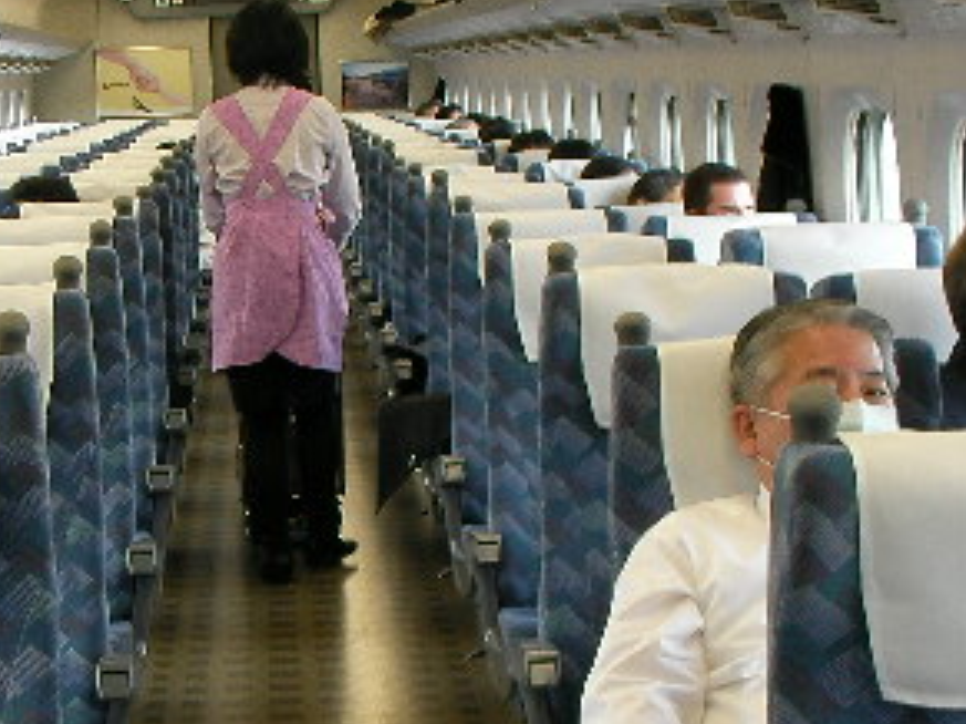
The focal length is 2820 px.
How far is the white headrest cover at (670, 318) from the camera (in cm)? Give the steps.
Edges: (578, 299), (774, 299)
True size ≈ 31.6 cm
Apparent size = 774 - 578 = 196 px
Distance from the camera = focal length × true size / apparent size = 2820 × 31.6 / 196 = 454.7 cm
